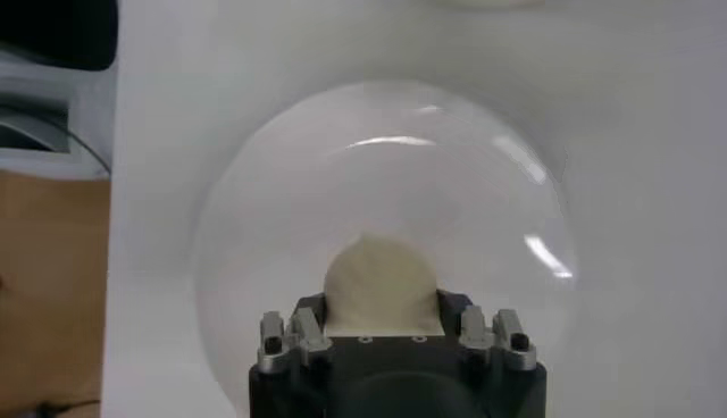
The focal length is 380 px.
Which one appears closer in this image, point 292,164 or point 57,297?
point 292,164

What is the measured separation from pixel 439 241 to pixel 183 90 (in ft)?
0.80

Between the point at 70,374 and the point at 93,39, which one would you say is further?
the point at 70,374

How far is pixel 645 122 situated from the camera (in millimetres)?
357

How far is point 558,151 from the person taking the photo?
34.5cm

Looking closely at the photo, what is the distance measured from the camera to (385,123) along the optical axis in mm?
303

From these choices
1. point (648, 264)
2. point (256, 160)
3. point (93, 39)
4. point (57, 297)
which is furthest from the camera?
point (57, 297)

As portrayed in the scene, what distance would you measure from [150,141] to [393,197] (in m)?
0.20

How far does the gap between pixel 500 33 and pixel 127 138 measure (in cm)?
32.6

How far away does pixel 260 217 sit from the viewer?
29.7cm

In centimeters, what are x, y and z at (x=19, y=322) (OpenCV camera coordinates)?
(-92.1, 28.1, 98.6)

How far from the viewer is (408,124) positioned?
0.31 meters

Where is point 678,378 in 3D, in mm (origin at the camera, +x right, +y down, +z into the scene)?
(314, 163, 372)

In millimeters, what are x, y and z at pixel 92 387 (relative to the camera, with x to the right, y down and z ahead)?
(-755, 473, 1021)

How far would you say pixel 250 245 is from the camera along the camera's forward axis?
0.976ft

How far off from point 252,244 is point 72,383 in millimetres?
1100

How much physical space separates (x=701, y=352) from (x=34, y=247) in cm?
136.6

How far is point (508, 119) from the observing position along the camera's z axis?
0.34 metres

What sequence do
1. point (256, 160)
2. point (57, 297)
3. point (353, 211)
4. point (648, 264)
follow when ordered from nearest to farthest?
point (256, 160), point (353, 211), point (648, 264), point (57, 297)

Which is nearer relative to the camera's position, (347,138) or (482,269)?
(347,138)

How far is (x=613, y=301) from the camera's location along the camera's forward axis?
358 mm

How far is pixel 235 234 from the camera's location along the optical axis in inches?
11.49

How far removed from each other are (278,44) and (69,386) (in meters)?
1.19
